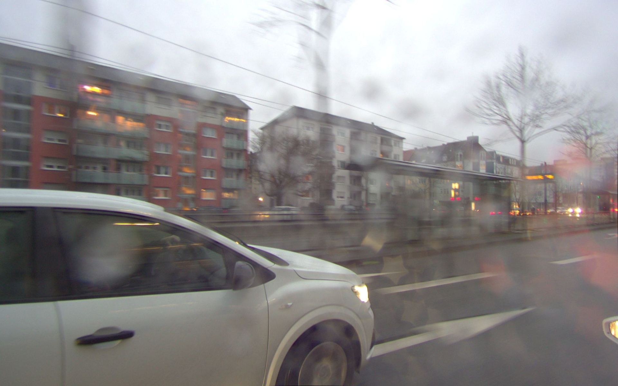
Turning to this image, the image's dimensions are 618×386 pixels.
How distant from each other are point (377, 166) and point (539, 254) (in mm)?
5360

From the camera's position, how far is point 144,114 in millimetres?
37050

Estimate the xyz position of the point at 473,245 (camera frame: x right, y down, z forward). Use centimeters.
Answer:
(533, 158, 1041)

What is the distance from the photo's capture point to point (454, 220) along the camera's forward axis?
38.3 feet

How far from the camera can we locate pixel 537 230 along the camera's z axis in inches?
572

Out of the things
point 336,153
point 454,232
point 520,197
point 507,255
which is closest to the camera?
point 507,255

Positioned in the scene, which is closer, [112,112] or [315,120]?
[315,120]

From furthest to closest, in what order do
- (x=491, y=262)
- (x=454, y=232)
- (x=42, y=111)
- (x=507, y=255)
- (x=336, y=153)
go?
(x=336, y=153), (x=42, y=111), (x=454, y=232), (x=507, y=255), (x=491, y=262)

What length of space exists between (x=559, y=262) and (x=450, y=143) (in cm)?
2740

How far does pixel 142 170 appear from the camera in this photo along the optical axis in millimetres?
36795

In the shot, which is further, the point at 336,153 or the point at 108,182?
the point at 336,153

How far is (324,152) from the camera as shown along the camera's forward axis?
8765mm

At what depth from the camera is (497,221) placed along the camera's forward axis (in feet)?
48.3

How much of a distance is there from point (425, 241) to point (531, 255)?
2745 mm

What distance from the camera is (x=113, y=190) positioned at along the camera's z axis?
118ft

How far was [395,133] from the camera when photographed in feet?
212

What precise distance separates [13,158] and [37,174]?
7.56 feet

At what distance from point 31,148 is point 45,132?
77.4 inches

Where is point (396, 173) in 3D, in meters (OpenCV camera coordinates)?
(2.57, -0.63, 9.61)

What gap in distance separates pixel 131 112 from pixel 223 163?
12161 mm

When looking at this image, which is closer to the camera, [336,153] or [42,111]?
[42,111]

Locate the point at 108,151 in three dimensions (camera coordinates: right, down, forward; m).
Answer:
(-22.19, -4.61, 34.69)

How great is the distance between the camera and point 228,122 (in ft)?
141
